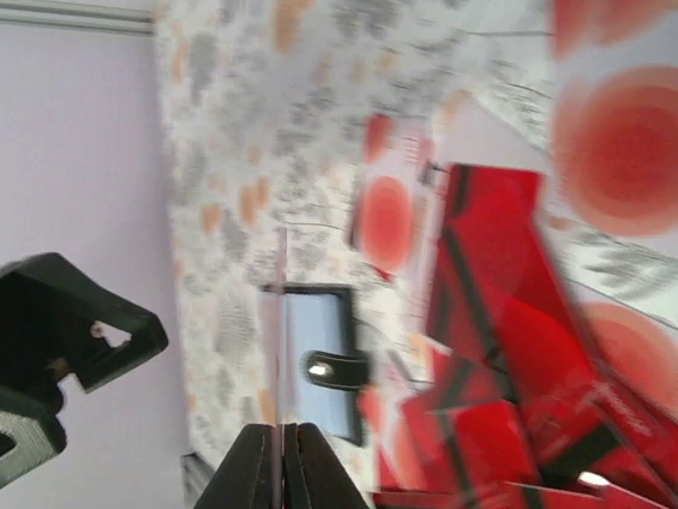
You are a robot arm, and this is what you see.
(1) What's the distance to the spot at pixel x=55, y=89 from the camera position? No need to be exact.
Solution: 0.77 meters
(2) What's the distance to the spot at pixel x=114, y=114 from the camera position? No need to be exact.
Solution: 0.81 meters
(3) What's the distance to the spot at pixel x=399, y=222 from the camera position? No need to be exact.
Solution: 0.29 meters
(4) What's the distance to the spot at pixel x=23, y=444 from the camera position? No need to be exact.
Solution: 0.14 meters
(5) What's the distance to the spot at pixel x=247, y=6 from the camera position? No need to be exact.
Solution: 0.46 meters
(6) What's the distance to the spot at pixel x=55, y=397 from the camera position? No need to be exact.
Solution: 0.22 meters
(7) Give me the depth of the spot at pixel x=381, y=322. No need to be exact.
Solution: 0.31 meters
